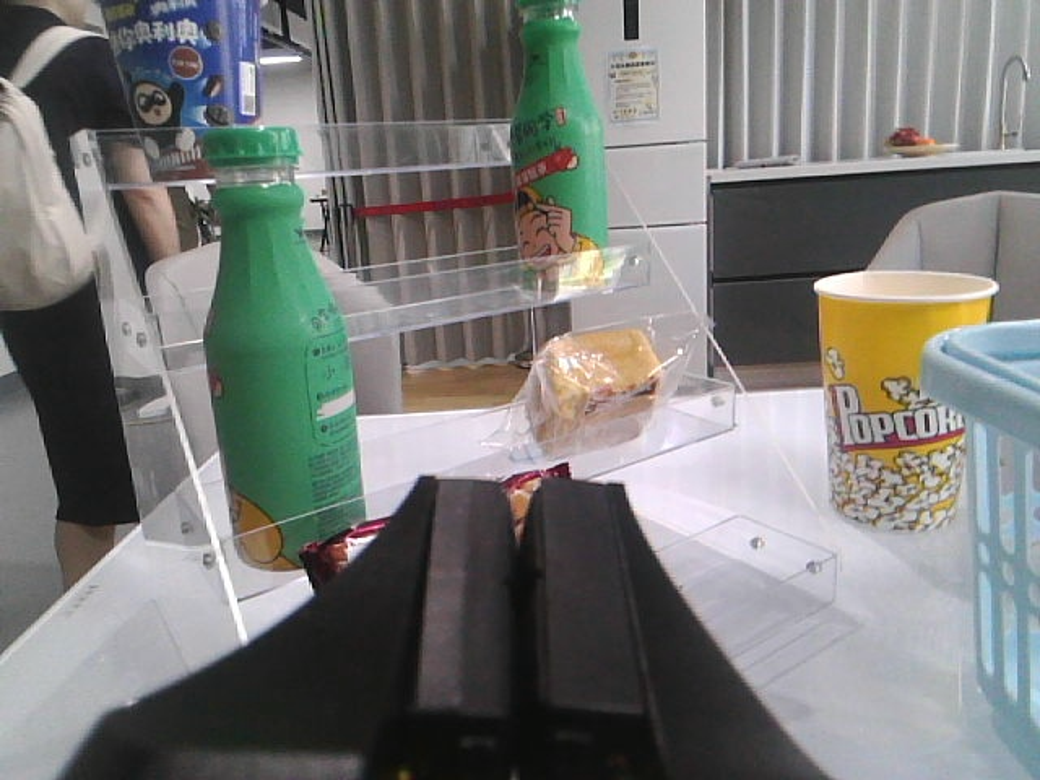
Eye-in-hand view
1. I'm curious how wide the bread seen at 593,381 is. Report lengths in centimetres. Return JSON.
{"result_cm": 7.9}
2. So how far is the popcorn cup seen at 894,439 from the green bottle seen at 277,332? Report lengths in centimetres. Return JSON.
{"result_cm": 42.7}
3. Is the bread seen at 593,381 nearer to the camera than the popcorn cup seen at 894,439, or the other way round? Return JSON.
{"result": "bread"}
